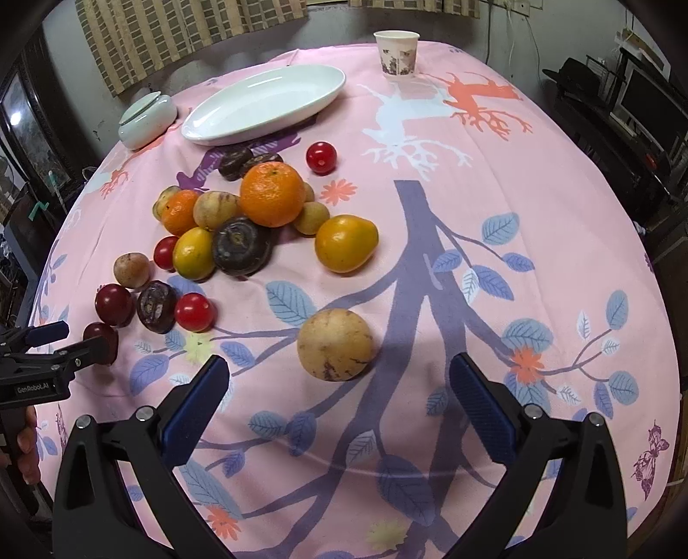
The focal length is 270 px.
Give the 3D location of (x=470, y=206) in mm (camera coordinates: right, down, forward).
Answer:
(110, -64, 199)

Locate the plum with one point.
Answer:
(111, 348)

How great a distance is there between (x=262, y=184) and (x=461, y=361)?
0.15 metres

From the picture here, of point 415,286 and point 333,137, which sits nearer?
point 415,286

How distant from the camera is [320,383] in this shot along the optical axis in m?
0.15

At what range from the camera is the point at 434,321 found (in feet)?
0.53

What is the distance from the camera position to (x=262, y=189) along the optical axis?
0.16m

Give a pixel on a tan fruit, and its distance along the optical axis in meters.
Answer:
(335,345), 0.132 meters

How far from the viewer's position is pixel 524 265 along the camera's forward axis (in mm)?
168

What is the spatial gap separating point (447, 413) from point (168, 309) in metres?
0.21

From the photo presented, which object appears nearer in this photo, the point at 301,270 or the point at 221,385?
the point at 221,385

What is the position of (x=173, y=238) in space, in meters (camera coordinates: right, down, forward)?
(-0.152, -0.039, 0.202)

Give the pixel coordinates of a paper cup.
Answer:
(395, 51)

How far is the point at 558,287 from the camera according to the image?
0.15 m

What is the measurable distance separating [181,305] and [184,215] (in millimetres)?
90

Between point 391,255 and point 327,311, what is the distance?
0.07 metres

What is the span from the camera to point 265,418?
5.66 inches

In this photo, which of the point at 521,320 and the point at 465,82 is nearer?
the point at 521,320

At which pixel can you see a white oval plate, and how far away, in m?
[264,102], 0.341 m

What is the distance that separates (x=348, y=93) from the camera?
1.055 ft

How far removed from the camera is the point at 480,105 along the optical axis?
26.2 cm

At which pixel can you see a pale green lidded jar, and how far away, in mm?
(147,116), 330 mm
